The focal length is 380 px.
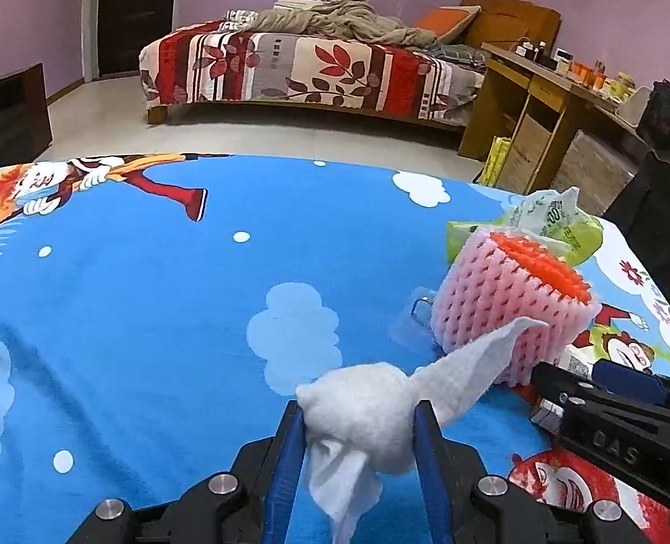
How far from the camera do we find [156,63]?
170.7 cm

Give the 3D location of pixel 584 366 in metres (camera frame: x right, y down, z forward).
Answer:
(0.165, 0.058, 0.207)

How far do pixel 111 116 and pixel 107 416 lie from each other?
2681 millimetres

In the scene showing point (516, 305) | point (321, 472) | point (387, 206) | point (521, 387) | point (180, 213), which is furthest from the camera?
point (387, 206)

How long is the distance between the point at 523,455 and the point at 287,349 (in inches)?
5.77

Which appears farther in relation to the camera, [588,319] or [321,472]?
[588,319]

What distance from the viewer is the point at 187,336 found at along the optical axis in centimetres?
20.7

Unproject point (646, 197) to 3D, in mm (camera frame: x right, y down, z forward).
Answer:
(771, -219, 715)

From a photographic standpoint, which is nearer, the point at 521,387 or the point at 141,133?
the point at 521,387

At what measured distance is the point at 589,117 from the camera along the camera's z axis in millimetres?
1139

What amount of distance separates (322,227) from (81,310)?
0.625 feet

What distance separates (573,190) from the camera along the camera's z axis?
0.693 feet

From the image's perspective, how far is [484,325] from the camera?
0.613 feet

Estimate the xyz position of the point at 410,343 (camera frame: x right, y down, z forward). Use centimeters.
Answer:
(4.6, 4.3, 22.6)

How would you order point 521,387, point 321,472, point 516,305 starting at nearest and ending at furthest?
1. point 321,472
2. point 516,305
3. point 521,387

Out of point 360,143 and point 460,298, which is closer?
point 460,298

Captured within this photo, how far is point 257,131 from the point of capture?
1.976 metres

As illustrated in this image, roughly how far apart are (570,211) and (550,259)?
0.059m

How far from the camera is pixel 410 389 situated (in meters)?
0.117

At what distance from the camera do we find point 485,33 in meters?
2.238

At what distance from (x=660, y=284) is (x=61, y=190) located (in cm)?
109.8

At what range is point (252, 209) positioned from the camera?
31.1cm

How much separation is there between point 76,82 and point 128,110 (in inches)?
60.77
